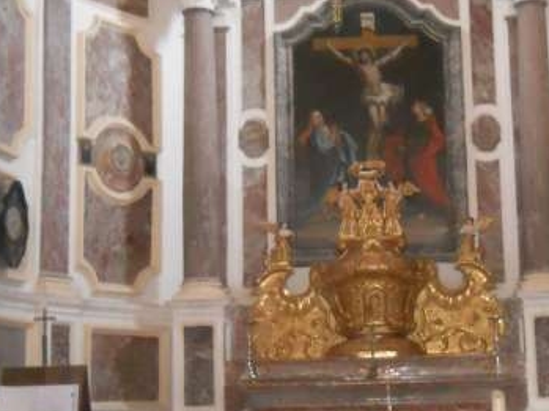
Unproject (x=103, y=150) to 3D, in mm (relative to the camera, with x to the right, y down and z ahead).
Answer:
(-1747, -557, 10940)

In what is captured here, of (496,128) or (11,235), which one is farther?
(496,128)

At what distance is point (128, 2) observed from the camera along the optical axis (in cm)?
1143

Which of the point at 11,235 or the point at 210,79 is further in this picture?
the point at 210,79

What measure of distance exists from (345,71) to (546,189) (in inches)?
99.8

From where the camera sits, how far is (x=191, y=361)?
34.1ft

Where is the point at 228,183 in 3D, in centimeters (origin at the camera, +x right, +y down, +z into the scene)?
(-49, -23, 1139)

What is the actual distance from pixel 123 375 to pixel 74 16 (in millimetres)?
3650

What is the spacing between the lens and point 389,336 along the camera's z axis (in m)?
9.90

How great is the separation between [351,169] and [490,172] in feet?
5.89

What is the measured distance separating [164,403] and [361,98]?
3.84 meters

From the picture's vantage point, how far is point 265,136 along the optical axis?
37.7 ft

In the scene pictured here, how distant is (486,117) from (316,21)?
7.01 ft

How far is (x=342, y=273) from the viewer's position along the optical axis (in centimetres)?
1017

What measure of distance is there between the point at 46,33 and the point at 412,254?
4271 mm

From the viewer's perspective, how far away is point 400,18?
11.6 meters

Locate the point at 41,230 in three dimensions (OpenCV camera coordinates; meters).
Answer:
(-2.20, 0.24, 10.12)

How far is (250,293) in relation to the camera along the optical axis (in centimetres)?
1096

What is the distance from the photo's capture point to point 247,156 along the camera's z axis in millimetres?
11470

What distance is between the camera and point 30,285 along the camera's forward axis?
9.81 metres

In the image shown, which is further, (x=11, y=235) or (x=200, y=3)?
(x=200, y=3)
